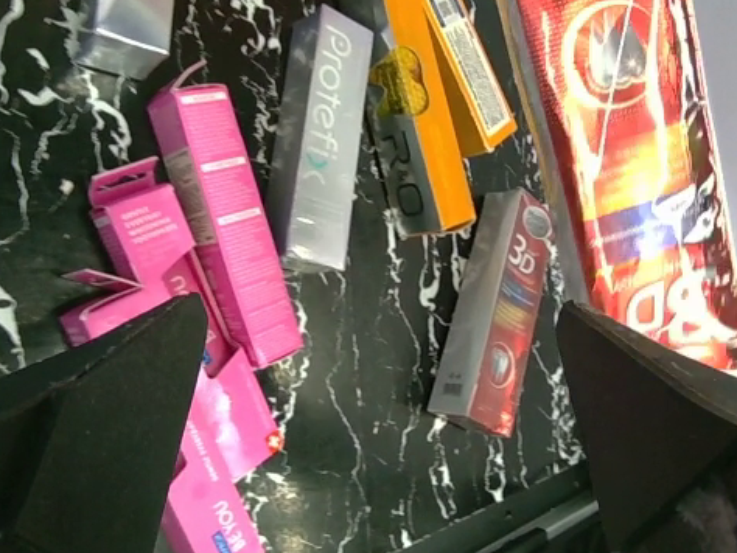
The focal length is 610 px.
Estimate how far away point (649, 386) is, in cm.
9.9
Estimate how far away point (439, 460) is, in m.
0.47
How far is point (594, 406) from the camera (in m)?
0.12
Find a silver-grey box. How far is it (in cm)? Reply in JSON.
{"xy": [316, 154], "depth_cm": 37.5}
